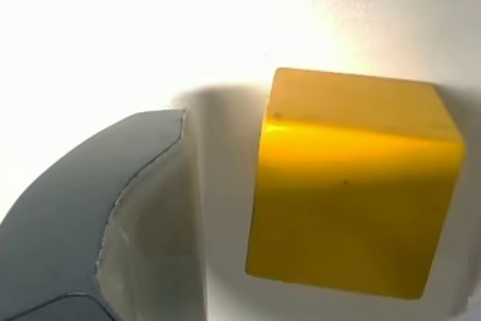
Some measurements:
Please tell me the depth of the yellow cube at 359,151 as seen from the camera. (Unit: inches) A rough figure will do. 4 in.
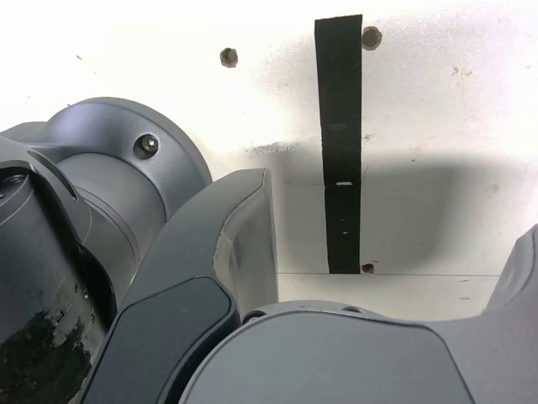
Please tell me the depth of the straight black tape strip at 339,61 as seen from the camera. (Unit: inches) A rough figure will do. 6 in.
